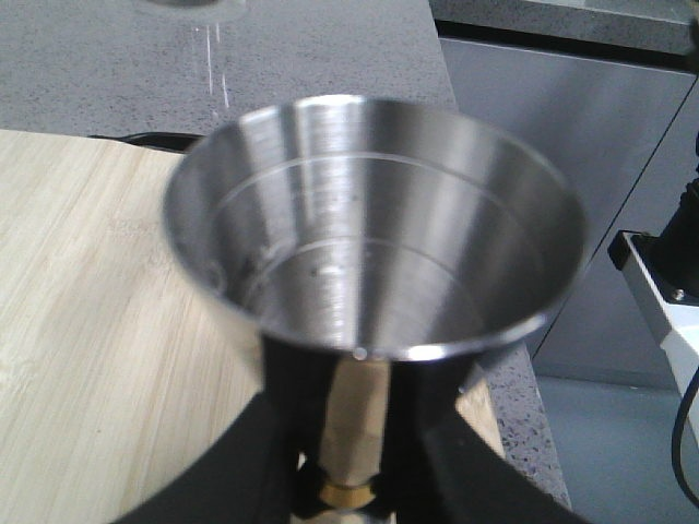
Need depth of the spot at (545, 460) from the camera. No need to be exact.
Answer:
Around 21 cm.
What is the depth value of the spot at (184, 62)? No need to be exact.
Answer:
Somewhere near 42 cm.
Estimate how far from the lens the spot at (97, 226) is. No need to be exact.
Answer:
It's 24 cm away.
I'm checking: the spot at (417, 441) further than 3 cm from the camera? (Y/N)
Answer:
Y
